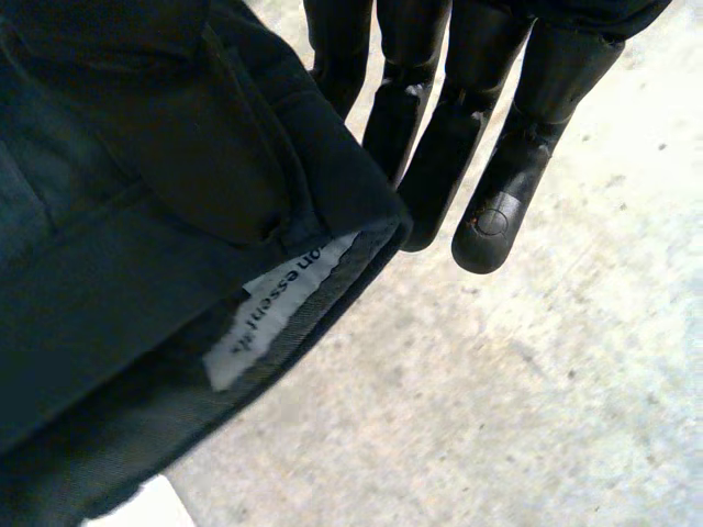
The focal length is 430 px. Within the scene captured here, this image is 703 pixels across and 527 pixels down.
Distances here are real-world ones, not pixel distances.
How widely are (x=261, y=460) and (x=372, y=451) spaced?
0.178m

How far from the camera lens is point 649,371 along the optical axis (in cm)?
61.6

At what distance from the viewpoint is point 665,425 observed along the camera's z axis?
598 millimetres

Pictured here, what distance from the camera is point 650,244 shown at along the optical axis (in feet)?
2.138

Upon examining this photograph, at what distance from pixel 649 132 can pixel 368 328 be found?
55.1cm

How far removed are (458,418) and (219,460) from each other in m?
0.386

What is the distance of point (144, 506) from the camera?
24.20 inches

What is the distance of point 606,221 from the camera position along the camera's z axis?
0.670 metres

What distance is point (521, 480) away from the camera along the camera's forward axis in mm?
613

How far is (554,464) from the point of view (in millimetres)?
610

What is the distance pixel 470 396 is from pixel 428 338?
0.345ft

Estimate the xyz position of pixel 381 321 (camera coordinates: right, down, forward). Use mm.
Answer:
(55, 99, 698)

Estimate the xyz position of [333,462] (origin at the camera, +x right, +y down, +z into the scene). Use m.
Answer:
(-0.022, 0.312, 0.662)

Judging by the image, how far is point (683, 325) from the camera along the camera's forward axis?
621 millimetres
